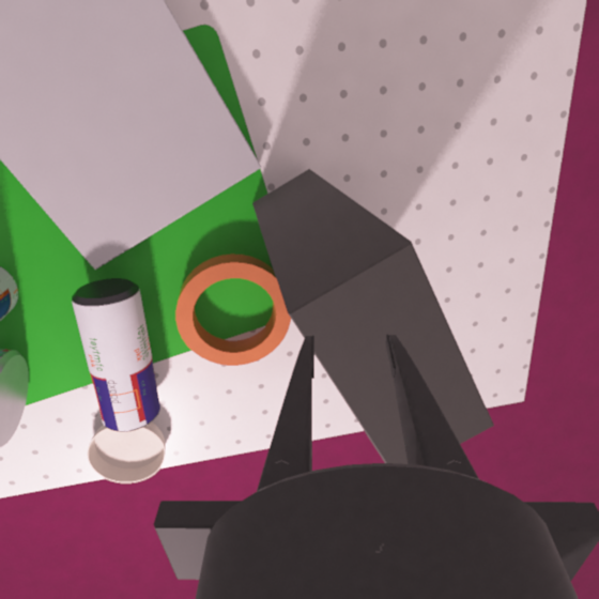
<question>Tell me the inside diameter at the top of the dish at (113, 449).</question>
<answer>about 73 millimeters</answer>
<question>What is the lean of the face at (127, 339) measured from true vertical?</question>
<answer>about 54 degrees</answer>
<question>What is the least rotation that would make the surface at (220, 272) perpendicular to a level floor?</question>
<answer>about 90 degrees</answer>
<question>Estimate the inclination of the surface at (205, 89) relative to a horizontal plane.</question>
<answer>about 0 degrees</answer>
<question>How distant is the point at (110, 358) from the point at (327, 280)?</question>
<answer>about 254 millimeters</answer>
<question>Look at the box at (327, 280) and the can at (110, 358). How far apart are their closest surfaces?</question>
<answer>about 120 millimeters</answer>
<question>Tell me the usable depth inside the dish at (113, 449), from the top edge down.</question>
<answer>about 16 millimeters</answer>
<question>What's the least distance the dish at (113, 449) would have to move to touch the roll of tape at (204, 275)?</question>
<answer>about 99 millimeters</answer>
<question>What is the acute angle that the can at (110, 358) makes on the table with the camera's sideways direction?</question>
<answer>about 89 degrees</answer>
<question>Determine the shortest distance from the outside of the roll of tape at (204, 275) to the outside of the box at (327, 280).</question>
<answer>about 14 millimeters</answer>
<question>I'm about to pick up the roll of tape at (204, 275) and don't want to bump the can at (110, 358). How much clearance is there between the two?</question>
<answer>about 27 millimeters</answer>
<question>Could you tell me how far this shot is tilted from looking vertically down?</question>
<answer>about 25 degrees</answer>
